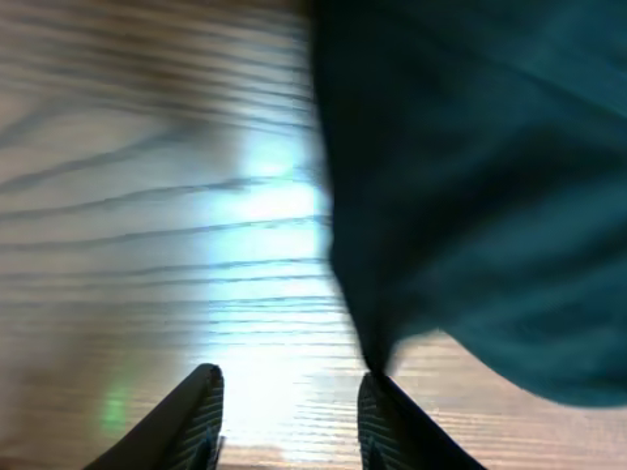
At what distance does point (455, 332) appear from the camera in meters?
0.153

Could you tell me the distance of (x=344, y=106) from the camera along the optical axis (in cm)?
10.2

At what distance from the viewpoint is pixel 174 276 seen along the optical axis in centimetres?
13.1

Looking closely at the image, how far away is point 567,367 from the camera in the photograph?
17.1 centimetres

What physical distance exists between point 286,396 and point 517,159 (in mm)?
126

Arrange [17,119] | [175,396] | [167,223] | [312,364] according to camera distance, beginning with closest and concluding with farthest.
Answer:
[175,396]
[17,119]
[167,223]
[312,364]

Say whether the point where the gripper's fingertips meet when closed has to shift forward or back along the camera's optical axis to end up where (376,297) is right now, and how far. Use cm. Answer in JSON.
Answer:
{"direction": "forward", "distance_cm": 4.8}

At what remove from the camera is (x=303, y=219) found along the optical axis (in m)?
0.122

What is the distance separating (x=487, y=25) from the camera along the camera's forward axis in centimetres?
9.2

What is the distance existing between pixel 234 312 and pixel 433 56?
98mm

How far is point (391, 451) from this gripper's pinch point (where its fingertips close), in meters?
0.032

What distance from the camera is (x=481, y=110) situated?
0.105 metres

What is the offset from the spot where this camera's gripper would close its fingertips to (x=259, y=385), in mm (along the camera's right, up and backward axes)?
(-17, -28, -77)

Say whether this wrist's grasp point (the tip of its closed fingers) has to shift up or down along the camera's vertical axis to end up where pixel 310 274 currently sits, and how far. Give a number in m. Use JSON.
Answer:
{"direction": "up", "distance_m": 0.021}

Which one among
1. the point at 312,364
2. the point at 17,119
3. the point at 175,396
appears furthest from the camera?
the point at 312,364

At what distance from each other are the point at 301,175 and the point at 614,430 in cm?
21.4

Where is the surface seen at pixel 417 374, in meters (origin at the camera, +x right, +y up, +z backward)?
(0.042, -0.056, -0.173)

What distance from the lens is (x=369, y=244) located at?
0.424ft

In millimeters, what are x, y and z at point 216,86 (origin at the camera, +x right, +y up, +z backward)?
(-22, 34, -97)

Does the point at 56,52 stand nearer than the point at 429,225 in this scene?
Yes

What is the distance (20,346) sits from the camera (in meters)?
0.147

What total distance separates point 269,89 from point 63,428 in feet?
0.586

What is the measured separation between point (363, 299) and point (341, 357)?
0.032 meters

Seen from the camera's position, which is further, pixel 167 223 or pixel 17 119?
pixel 167 223

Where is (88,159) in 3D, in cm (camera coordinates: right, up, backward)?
(-5.7, 1.9, -10.5)

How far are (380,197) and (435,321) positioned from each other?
0.056 m
